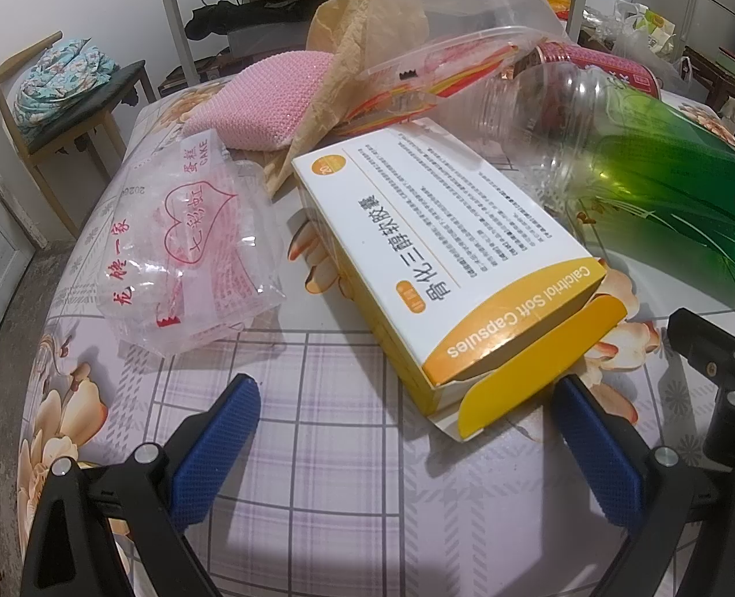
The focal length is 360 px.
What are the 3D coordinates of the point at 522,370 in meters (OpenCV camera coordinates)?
(0.052, 0.025, 0.110)

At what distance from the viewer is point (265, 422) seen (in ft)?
0.464

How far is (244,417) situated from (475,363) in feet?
0.276

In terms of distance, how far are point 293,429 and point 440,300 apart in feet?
0.268

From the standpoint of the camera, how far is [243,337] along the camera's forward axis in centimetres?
16.4

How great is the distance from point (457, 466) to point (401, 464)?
0.072ft

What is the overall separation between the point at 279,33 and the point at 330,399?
116.5 cm

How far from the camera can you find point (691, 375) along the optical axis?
4.63 inches

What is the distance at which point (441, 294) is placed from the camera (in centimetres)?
11.4

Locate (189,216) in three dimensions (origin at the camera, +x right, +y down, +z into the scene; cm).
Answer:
(-8.6, -3.8, 15.1)

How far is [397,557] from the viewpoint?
0.350 feet

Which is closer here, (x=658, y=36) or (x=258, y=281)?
(x=258, y=281)

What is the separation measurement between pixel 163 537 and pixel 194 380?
0.111 metres

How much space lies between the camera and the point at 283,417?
14.2cm

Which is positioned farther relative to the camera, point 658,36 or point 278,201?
point 658,36

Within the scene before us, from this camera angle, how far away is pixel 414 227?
5.19 inches

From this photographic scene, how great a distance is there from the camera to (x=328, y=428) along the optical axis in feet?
0.454

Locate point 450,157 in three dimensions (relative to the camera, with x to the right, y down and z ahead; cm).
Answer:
(3.8, -6.7, 15.4)

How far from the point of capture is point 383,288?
0.118 m

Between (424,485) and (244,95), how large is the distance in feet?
0.832

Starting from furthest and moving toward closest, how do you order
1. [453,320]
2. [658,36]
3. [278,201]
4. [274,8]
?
[658,36] → [274,8] → [278,201] → [453,320]

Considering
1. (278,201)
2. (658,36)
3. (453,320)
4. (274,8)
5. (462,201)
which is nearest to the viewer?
(453,320)

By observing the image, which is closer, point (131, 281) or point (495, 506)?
point (495, 506)
